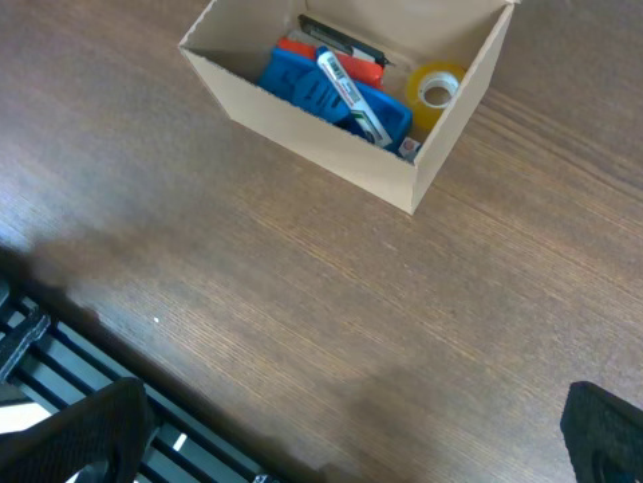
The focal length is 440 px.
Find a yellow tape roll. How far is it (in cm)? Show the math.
Pixel: (434, 81)
Edge pixels: (414, 123), (444, 61)
Apparent span = sqrt((444 - 414)**2 + (123 - 61)**2) = 69 px
True span ~ 5.8 cm
Depth = focal length * true span / apparent span = 440 * 5.8 / 69 = 37.0 cm
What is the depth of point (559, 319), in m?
0.33
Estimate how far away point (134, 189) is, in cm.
39.4
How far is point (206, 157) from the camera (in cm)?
39.4
